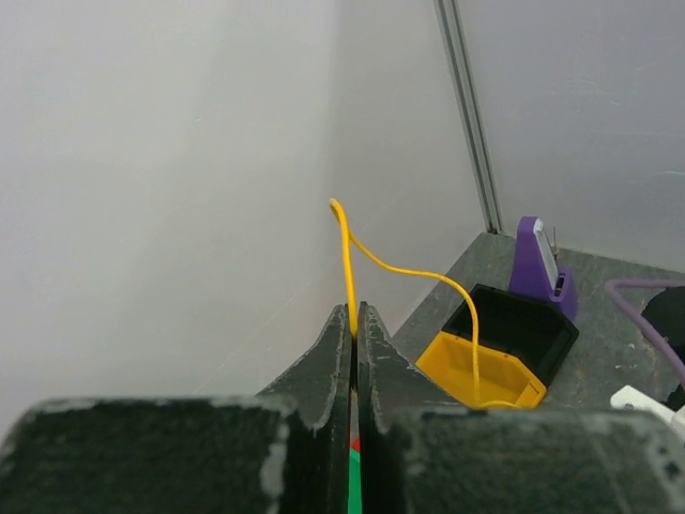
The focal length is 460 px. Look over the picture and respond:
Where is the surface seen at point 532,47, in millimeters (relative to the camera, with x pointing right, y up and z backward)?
(319, 351, -755)

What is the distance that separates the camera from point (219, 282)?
0.640 m

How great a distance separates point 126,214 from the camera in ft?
1.774

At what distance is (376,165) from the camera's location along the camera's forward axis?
2.591ft

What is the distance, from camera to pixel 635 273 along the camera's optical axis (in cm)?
80.8

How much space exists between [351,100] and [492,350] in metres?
0.448

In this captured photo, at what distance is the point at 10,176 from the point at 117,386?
268 mm

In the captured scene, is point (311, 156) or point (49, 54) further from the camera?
point (311, 156)

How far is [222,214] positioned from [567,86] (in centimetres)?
60.1

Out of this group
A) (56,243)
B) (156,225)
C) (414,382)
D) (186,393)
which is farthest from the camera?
(186,393)

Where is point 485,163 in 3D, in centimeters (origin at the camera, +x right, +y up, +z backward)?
(30.6, 20.0, -97.2)

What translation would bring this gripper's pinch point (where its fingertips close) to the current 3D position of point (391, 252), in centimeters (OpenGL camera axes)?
(8.8, 2.9, -71.4)

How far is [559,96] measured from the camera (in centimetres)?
77.7

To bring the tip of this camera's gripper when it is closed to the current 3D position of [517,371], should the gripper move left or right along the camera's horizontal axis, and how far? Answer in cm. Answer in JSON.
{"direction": "right", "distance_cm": 25.9}

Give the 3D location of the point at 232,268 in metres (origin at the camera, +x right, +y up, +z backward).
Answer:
(-0.152, -0.016, -0.649)

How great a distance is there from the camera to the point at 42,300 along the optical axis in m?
0.501

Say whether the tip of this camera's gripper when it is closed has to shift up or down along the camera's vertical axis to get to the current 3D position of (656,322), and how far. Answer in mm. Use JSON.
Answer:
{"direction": "down", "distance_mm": 34}

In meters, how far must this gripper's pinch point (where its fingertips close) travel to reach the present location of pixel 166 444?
0.118

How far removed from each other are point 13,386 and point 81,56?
13.89 inches

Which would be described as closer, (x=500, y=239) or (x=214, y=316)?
(x=214, y=316)

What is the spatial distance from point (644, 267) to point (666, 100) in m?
0.298

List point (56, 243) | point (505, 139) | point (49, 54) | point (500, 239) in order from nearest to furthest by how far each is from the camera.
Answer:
point (49, 54), point (56, 243), point (505, 139), point (500, 239)

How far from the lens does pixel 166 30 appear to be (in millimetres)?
527

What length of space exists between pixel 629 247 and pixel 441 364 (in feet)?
1.461

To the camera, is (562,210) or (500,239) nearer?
(562,210)

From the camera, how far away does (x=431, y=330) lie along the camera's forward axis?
2.912ft

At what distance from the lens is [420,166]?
2.852 ft
